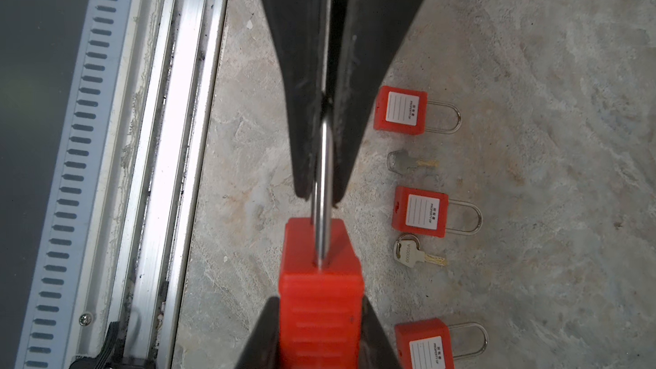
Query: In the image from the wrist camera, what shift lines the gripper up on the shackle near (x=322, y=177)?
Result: right: 4 mm, then up: 45 mm
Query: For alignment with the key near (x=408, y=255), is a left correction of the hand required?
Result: nope
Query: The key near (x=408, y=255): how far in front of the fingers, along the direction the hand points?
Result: 157 mm
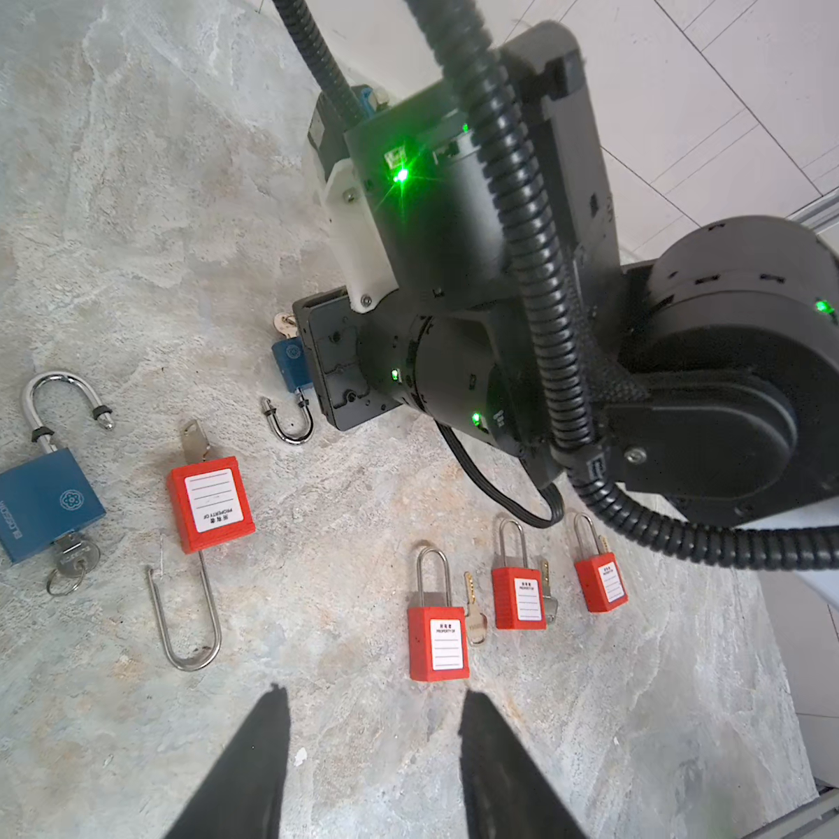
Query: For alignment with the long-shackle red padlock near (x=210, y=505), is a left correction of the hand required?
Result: yep
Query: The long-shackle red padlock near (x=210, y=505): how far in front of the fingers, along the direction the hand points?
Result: 167 mm
